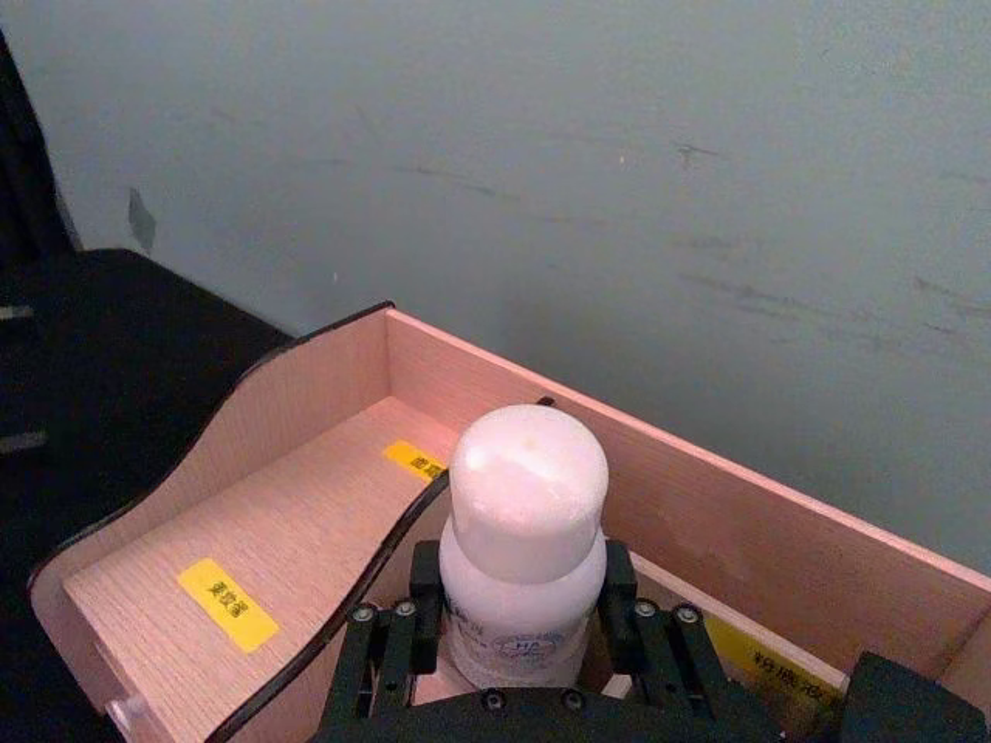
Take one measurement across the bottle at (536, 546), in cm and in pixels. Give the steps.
Real size ≈ 3.9 cm
Edge pixels: (440, 544), (604, 549)
Size in pixels = √((604 - 440)² + (549 - 544)²) = 164 px
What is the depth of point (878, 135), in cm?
23.2
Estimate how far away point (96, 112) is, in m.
0.631
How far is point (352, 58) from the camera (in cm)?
38.2
